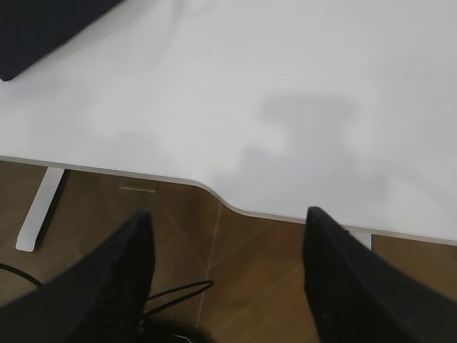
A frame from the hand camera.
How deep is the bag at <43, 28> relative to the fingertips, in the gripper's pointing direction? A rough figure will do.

36 centimeters

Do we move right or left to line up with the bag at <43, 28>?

left

